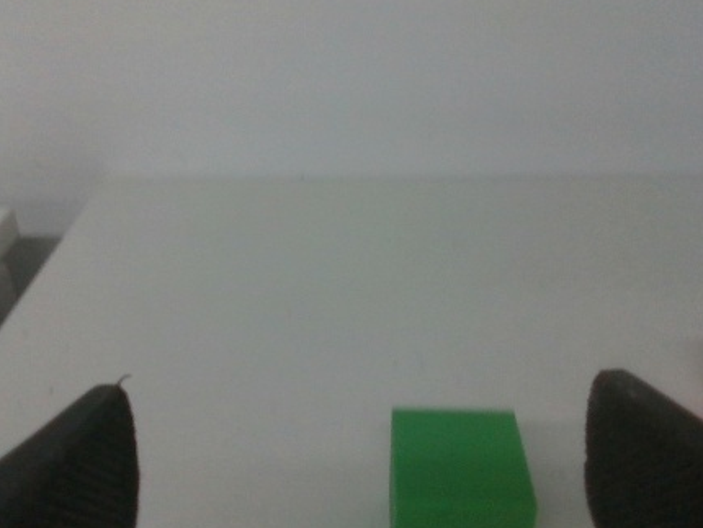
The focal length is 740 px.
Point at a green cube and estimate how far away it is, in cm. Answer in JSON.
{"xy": [461, 487], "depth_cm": 27.8}
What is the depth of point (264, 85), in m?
0.613
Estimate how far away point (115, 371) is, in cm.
41.8
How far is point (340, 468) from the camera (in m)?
0.352
